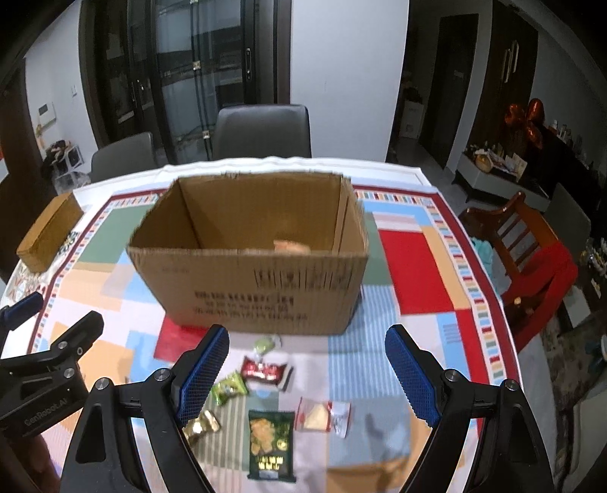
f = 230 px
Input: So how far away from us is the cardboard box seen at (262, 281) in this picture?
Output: I'd estimate 0.200 m.
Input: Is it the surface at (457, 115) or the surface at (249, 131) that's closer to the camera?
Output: The surface at (249, 131) is in front.
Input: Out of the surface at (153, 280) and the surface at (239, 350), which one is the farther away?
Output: Probably the surface at (239, 350).
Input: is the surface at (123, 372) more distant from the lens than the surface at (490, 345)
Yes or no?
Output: No
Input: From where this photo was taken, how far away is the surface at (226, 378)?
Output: Close to 0.240 m.
